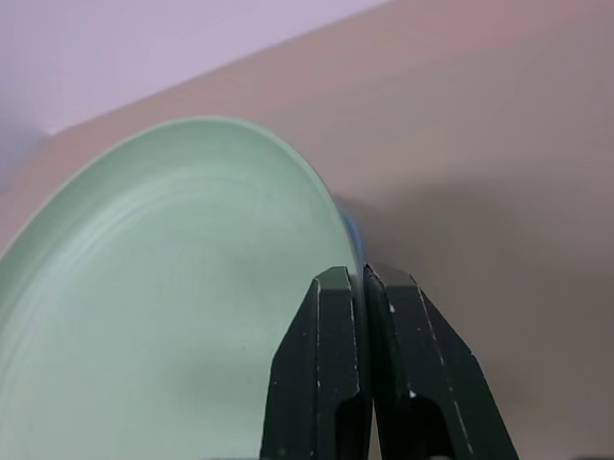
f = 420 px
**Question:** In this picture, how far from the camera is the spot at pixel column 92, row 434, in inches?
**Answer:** Maybe 5.8 inches.

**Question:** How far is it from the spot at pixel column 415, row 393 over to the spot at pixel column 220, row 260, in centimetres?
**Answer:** Looks like 10.0 centimetres.

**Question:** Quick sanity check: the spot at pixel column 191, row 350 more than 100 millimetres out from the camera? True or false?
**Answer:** true

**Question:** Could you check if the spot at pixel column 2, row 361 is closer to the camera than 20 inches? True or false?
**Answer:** true

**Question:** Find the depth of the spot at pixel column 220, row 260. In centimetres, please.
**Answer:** I'd estimate 14.9 centimetres.

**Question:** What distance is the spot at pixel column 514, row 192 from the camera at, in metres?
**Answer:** 0.250 metres from the camera.

